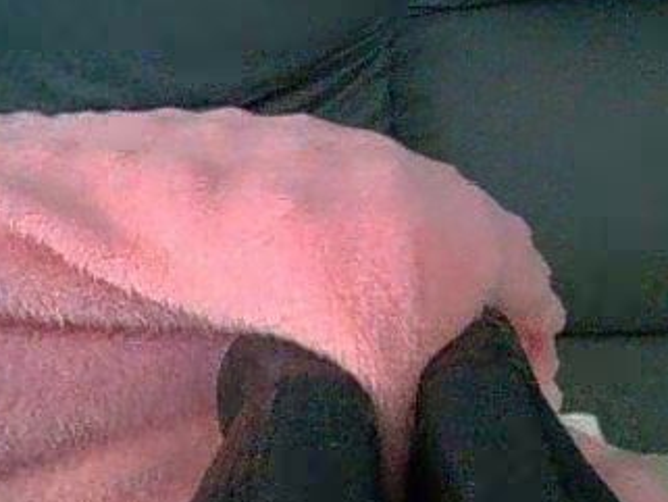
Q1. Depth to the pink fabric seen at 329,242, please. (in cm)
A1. 8.8cm.

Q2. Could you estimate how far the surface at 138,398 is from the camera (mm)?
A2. 98mm.

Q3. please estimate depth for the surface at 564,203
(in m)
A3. 0.565m.

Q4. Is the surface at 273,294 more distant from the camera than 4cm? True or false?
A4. True.

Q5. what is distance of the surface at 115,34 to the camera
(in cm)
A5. 50.4cm.

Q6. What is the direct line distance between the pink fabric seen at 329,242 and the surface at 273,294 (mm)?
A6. 8mm.

